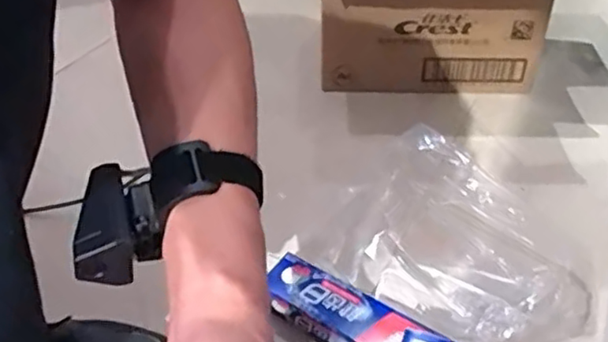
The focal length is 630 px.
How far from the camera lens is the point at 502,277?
65.3 cm

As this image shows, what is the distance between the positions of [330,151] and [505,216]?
0.285 meters

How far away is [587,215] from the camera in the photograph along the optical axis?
0.727 meters

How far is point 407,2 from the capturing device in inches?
32.48

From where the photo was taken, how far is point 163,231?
354 mm

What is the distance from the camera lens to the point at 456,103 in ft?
2.961

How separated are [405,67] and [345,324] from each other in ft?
1.441

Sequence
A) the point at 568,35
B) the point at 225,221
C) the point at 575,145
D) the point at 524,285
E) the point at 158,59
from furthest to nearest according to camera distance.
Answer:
the point at 568,35, the point at 575,145, the point at 524,285, the point at 158,59, the point at 225,221

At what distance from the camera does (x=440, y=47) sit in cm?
87.0

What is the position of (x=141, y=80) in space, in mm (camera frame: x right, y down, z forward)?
(-100, -57, 402)

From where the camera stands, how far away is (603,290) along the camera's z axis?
0.640 m

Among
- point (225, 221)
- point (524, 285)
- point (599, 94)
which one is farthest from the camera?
point (599, 94)

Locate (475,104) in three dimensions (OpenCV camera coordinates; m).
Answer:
(0.256, -0.099, 0.916)

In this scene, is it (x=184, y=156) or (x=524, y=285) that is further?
(x=524, y=285)

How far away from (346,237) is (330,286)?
0.311 feet

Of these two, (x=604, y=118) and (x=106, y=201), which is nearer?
(x=106, y=201)

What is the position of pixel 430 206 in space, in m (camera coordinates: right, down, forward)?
(0.151, 0.042, 0.733)

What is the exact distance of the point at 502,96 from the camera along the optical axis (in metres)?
0.912

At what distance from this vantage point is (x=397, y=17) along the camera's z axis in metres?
0.839

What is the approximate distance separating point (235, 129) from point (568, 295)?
17.56 inches

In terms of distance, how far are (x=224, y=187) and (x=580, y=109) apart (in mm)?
719

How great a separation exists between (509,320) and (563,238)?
0.142 m

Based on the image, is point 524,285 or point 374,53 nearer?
point 524,285
